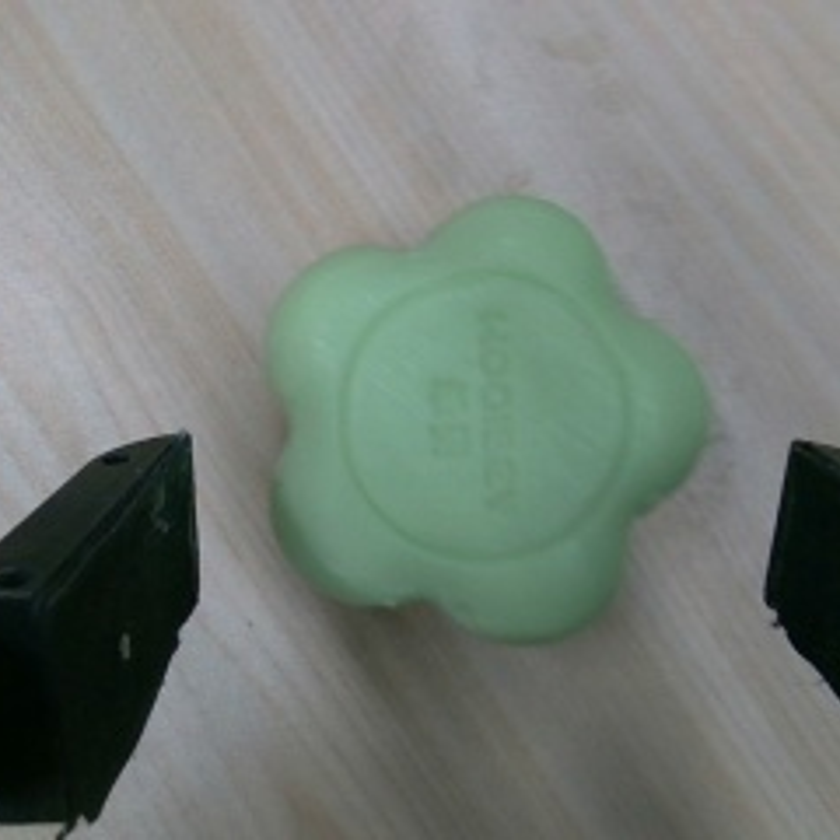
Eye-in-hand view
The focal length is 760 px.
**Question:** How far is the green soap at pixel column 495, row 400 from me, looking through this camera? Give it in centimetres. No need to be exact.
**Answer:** 10 centimetres

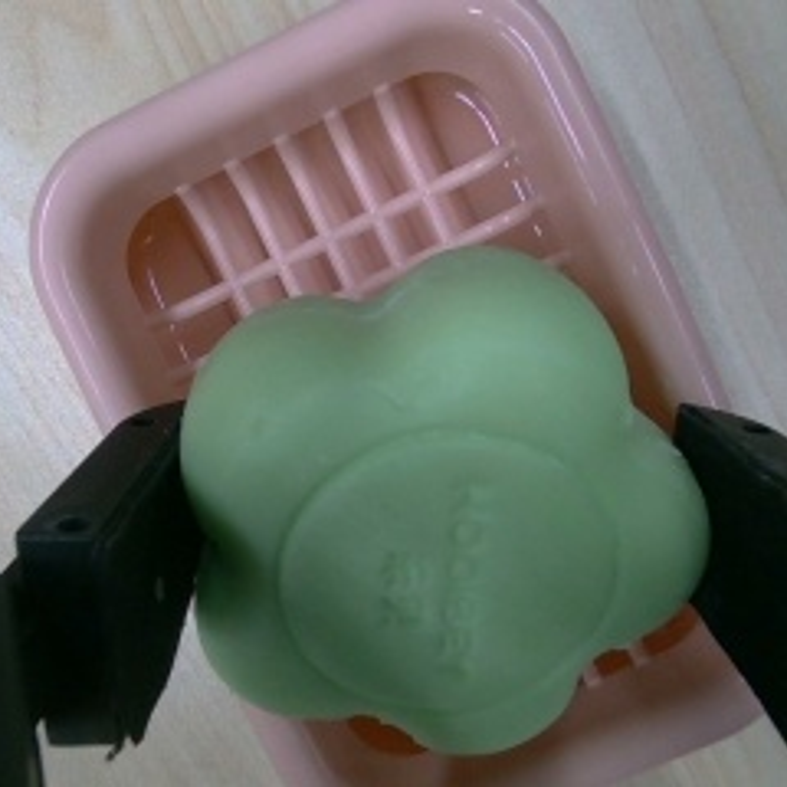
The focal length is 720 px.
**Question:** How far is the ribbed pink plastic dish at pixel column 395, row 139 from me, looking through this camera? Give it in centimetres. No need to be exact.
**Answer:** 11 centimetres

